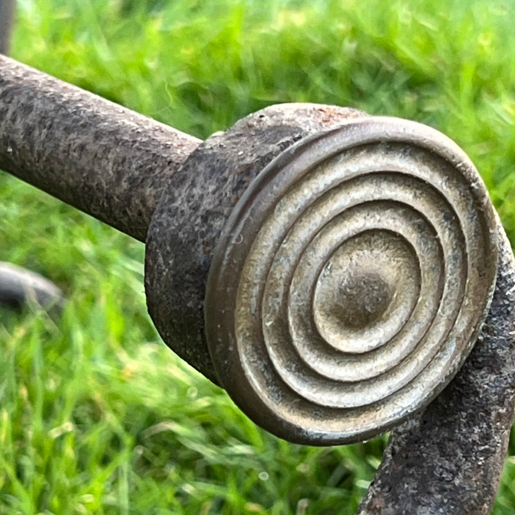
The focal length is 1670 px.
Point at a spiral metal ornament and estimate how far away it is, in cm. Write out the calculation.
Location: (352, 280)
Edges: (267, 428), (437, 133)
Size in the image = sqrt((437 - 267)^2 + (428 - 133)^2) = 340 px
Real size: about 4.5 cm
Distance = focal length * real size / size in the image = 1670 * 4.5 / 340 = 22.1 cm
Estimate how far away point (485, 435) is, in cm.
26.0
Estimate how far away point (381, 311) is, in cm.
22.5
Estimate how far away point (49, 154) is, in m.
0.252
